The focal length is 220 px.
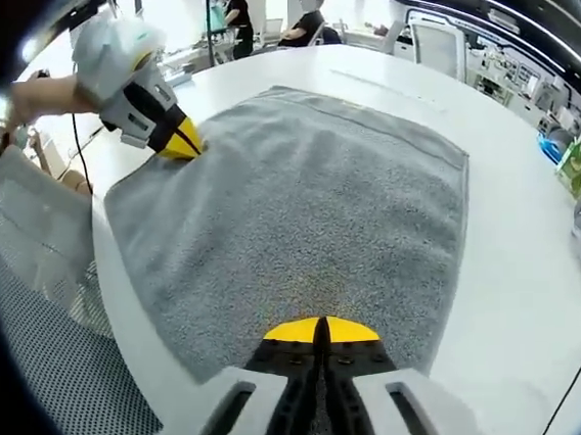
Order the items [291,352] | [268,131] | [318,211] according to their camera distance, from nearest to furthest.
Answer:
[291,352] < [318,211] < [268,131]

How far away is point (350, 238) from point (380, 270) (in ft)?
0.10

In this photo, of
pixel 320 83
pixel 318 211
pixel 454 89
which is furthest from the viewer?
pixel 454 89

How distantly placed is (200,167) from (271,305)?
0.16 metres

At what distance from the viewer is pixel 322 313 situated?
4.69 inches

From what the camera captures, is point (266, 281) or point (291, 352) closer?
point (291, 352)

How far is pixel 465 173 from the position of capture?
19.3 cm

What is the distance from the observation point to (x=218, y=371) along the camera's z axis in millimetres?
101

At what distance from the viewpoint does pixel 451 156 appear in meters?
0.21

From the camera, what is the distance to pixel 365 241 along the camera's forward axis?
14.8 centimetres

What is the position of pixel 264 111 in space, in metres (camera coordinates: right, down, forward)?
(-0.042, -0.156, 0.292)

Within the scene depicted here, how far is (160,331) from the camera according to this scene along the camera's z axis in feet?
0.38

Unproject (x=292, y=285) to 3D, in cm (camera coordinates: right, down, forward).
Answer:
(0.0, 4.3, 13.3)

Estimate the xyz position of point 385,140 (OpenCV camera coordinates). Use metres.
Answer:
(0.112, -0.094, 0.231)

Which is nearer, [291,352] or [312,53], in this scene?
[291,352]

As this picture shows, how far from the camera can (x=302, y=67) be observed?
1.564 ft

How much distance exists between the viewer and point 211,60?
1.51m

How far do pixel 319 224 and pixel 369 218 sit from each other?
4.0cm

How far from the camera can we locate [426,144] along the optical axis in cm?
22.7

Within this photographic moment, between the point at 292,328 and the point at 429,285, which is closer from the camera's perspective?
the point at 292,328

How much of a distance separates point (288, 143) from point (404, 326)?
20.6cm

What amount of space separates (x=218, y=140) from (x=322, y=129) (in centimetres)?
12.9
